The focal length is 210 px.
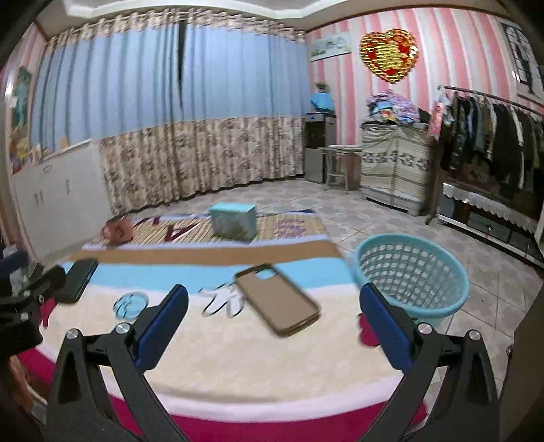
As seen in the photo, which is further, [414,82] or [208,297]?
[414,82]

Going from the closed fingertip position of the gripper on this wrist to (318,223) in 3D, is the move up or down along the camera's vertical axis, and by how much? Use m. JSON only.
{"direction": "up", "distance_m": 0.035}

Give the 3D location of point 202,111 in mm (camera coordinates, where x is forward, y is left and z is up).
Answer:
(2146, 842, 1329)

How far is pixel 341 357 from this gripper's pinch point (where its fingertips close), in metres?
0.155

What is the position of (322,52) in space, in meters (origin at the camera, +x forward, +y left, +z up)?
(2.343, -0.751, 2.602)

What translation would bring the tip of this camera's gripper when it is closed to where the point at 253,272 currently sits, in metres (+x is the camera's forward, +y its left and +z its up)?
(0.228, 0.035, -0.050)

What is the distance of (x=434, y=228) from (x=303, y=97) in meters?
2.557

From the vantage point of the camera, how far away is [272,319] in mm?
255

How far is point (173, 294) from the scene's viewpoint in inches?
3.57

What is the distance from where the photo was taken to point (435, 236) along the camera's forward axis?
135.5cm

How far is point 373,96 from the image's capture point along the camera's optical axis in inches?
69.88

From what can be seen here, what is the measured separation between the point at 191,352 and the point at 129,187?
2384 mm

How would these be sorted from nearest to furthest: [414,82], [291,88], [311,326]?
[311,326]
[414,82]
[291,88]

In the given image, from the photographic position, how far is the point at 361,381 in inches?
6.34

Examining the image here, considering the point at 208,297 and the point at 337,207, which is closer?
the point at 208,297

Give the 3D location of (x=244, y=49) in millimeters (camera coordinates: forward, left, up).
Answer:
(2065, 372, 2316)

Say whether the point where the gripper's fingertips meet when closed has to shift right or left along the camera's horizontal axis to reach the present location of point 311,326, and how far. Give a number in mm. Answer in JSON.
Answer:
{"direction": "right", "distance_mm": 49}

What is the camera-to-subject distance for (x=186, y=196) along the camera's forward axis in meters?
2.401

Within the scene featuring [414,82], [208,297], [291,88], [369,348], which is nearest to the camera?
[369,348]

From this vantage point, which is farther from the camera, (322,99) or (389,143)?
(322,99)

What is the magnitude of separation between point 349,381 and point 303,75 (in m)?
3.518

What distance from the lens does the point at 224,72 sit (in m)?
2.080

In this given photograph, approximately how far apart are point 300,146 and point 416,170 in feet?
6.026

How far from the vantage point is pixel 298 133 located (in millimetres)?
2931

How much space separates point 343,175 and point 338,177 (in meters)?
0.259

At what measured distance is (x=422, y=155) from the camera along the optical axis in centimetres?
149.1

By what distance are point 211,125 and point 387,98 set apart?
204.5 cm
